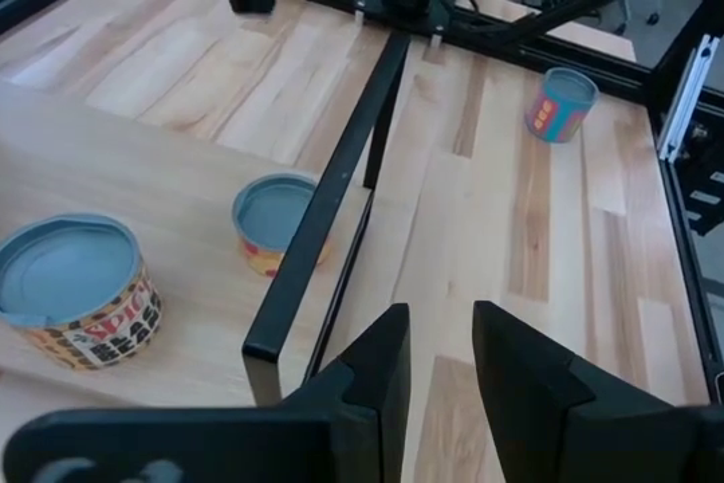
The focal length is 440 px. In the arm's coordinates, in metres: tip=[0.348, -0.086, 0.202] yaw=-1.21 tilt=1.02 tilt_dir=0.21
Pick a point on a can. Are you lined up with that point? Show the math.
Can: pixel (65, 283)
Where the gripper would land if it went straight down: (342, 476)
Error right in the image ≈ -0.151 m
Error up in the image ≈ 0.062 m
Image right, in the arm's axes = (cos(yaw), sin(yaw)) = (cos(-1.21), sin(-1.21)) = (0.353, -0.936)
Image up, in the arm's axes = (-sin(yaw), cos(yaw)) = (0.936, 0.353)
Move = error right × image right + error up × image up = -0.151 × (0.353, -0.936) + 0.062 × (0.936, 0.353) = (0.005, 0.163) m
Target = tip + move = (0.348, -0.086) + (0.005, 0.163) = (0.353, 0.077) m
Distance to move = √(0.005² + 0.163²) = 0.163 m
Lined up (within 0.02 m)? 0.163 ≥ 0.02, so no
